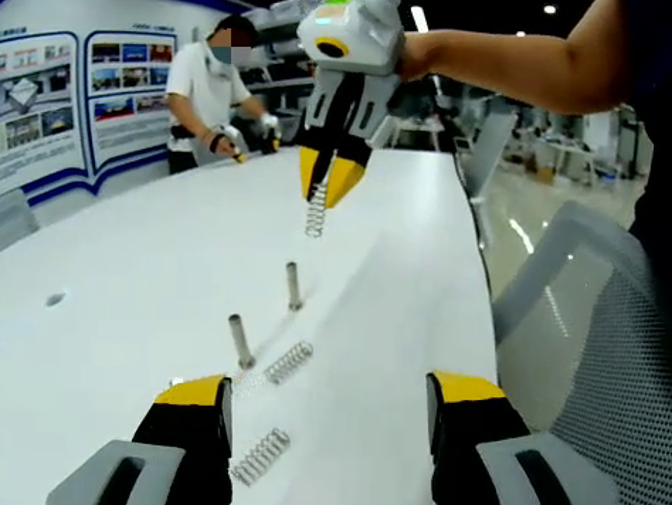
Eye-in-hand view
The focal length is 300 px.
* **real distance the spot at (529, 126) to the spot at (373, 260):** 6198mm.
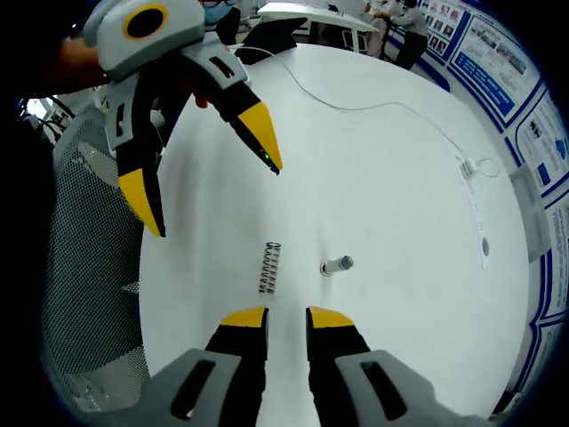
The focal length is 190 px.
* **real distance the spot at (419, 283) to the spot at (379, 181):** 149mm.
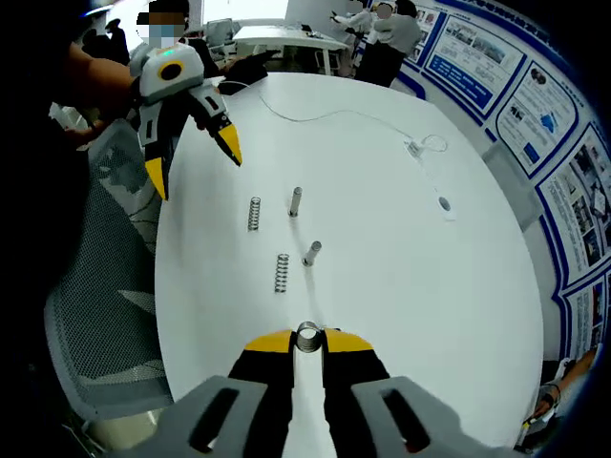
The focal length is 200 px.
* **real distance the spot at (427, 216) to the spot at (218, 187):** 411mm.
